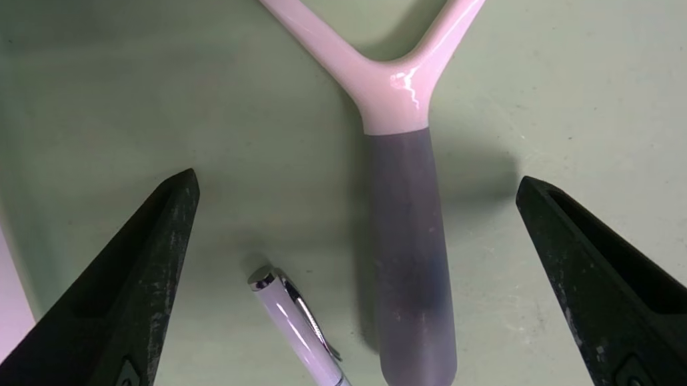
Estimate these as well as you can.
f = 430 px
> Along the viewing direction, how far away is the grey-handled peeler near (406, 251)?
Roughly 11.7cm
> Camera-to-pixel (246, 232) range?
Roughly 13.0cm
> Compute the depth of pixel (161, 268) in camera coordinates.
Roughly 8.9cm
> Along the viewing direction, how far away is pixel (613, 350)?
Roughly 8.3cm
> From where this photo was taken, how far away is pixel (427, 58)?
Roughly 11.0cm
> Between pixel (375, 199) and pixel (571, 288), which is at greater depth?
Pixel (375, 199)
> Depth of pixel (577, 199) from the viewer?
Roughly 13.7cm
